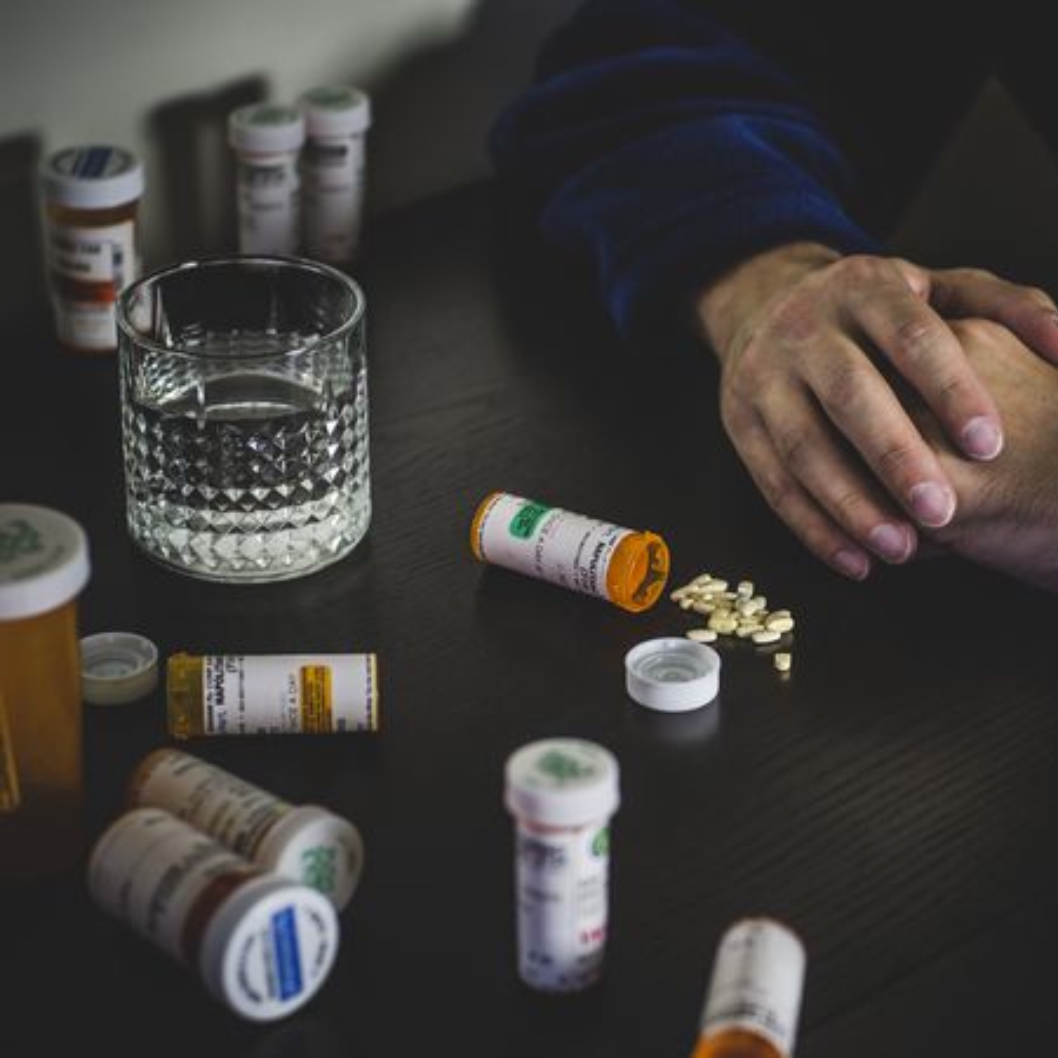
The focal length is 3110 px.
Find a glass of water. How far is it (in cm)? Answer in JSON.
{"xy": [245, 417], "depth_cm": 100.6}
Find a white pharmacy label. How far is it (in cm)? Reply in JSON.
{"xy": [290, 694], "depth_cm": 92.9}
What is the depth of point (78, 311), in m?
1.15
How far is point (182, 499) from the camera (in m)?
1.00
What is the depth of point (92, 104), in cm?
120.9
